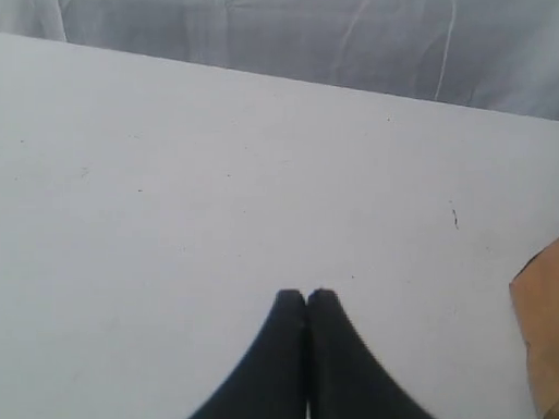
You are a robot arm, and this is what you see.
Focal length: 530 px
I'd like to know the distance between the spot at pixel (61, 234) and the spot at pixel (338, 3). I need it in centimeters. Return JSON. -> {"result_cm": 52.3}
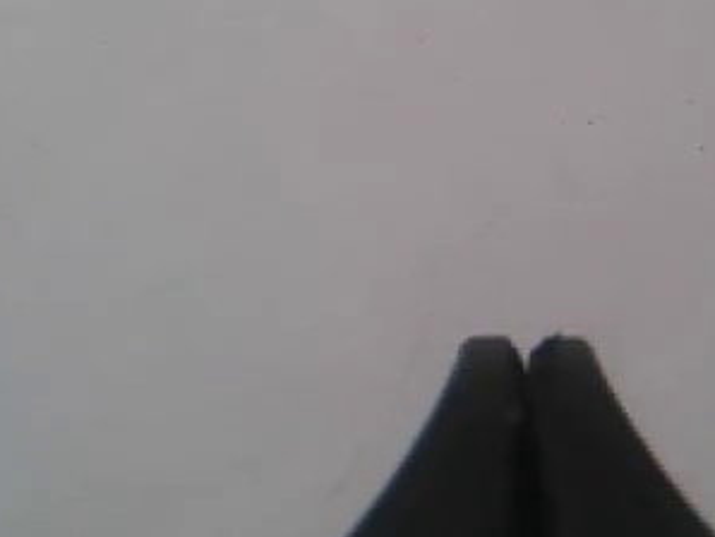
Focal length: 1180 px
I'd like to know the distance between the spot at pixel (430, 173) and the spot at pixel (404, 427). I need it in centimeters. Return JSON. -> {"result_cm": 8.0}
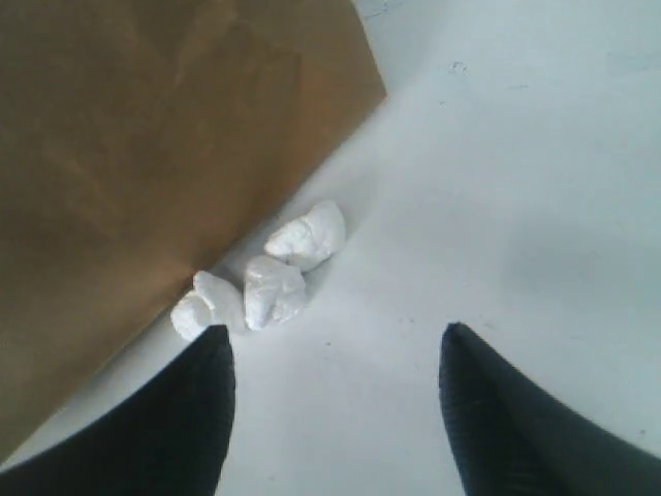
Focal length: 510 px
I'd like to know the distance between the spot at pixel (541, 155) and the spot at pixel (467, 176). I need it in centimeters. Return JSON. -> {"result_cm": 2.6}
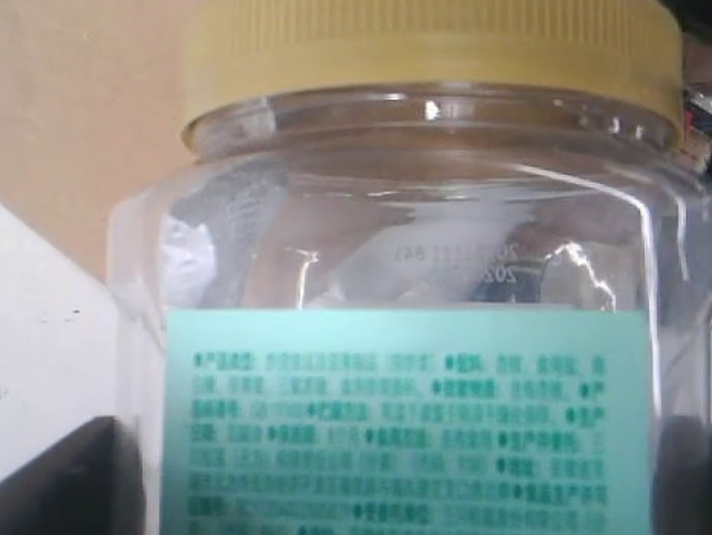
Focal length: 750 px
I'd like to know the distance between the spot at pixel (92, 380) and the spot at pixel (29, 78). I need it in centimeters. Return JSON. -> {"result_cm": 10.0}
